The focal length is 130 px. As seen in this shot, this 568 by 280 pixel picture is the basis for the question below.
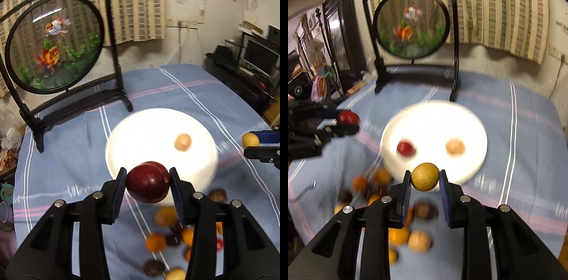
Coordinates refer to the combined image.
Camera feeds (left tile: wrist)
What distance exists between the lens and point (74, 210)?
66 mm

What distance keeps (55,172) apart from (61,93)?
0.244 metres

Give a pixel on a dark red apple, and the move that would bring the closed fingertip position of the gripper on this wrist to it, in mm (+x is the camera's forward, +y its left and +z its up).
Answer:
[147,182], offset (-32, 1, -1)

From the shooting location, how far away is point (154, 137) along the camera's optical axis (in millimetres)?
336

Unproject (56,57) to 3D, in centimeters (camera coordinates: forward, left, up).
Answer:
(25.1, 22.9, 21.9)

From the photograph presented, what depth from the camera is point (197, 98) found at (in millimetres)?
411

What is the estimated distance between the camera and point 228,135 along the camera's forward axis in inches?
12.44

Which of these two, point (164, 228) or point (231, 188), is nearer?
point (164, 228)

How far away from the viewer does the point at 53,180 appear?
284 mm

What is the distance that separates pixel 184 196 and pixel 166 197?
17.1 centimetres

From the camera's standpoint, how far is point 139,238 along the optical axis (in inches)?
8.02

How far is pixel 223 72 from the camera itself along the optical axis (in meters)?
0.883

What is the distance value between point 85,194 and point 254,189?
0.407 m

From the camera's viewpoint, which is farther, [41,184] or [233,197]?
[41,184]

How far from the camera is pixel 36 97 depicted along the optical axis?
2.689ft

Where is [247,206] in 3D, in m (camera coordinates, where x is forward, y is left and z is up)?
(0.200, -0.243, -0.156)

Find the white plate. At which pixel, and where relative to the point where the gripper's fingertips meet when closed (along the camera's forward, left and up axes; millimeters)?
(147, 129), offset (221, -13, 60)

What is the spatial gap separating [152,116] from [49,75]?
327mm

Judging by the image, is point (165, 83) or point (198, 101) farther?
point (165, 83)
